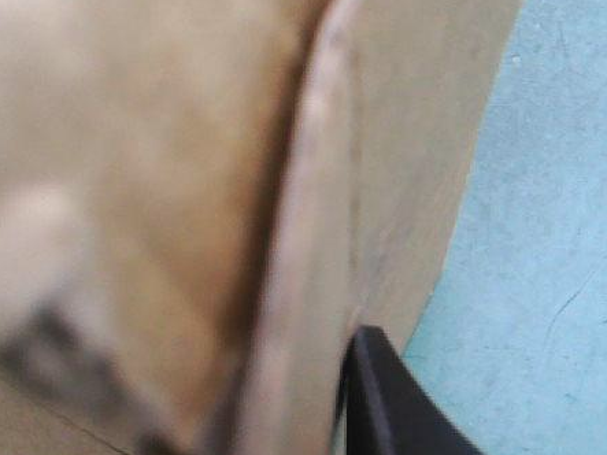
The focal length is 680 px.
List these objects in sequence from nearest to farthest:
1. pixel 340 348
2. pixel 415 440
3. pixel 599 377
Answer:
pixel 415 440 < pixel 340 348 < pixel 599 377

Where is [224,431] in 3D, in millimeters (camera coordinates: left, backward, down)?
(10, -86, 25)

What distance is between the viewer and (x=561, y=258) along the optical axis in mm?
221

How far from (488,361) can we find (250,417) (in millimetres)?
141

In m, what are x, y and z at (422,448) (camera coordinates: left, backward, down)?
(-0.014, -0.081, 0.026)

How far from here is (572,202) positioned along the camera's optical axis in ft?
0.74

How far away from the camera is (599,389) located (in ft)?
0.68

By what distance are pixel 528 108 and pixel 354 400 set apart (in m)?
0.17

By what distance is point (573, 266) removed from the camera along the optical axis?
22.0 cm

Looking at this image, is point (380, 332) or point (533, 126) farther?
point (533, 126)

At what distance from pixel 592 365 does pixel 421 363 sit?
2.02 inches

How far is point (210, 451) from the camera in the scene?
0.08 metres

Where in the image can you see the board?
(137, 104)

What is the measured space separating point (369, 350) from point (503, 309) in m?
0.12

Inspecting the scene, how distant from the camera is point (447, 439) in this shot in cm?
8.3

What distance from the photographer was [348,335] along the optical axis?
4.53 inches

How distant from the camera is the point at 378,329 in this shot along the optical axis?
4.65 inches

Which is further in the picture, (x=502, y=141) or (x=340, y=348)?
(x=502, y=141)
